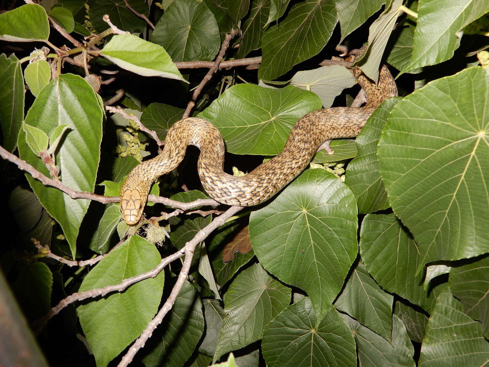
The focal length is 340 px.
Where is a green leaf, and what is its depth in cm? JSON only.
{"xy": [71, 151], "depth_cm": 38.1}
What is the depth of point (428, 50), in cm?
33.5
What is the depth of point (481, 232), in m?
0.340
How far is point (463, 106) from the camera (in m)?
0.337
